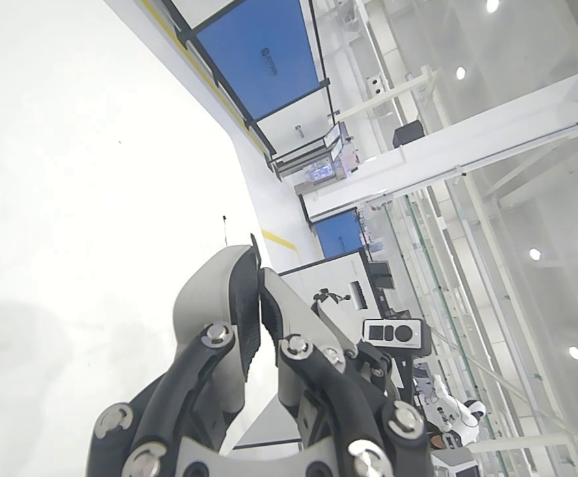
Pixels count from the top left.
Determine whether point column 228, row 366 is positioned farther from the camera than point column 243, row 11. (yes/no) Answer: no
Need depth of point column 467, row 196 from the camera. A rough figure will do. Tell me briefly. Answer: About 14 ft.
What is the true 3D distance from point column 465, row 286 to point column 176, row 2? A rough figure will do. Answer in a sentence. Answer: My estimate is 16 ft.
